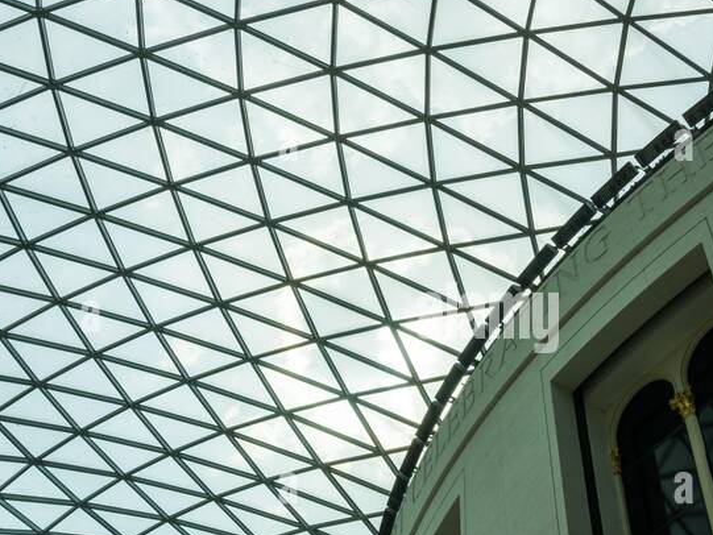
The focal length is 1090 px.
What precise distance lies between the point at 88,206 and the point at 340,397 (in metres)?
8.53

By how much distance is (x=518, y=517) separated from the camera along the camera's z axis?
19.1 m

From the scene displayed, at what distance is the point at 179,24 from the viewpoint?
26.8 m

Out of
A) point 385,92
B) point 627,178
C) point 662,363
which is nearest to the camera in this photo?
point 662,363

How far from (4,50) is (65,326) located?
800cm

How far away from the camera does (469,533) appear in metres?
21.1

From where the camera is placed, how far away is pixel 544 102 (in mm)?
26691

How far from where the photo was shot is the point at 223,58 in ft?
89.7

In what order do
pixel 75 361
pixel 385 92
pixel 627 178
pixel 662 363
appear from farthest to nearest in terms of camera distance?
pixel 75 361
pixel 385 92
pixel 627 178
pixel 662 363

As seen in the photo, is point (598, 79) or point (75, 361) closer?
point (598, 79)

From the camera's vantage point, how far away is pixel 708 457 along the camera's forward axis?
16.6m

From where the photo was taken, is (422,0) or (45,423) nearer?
(422,0)

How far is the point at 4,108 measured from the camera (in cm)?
2812

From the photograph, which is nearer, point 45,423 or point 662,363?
point 662,363

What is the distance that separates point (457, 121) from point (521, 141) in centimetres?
163

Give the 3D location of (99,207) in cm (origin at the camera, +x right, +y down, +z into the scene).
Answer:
(-655, -147, 2956)

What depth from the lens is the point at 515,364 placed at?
71.6ft

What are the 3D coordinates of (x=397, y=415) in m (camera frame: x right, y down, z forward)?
(1.20, 4.30, 31.40)

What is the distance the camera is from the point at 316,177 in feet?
93.8

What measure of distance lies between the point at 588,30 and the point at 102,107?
1193cm

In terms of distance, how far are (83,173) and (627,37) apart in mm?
13980

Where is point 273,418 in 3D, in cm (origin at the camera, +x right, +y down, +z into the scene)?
(-241, 449, 3249)

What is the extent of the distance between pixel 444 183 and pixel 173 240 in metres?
7.43
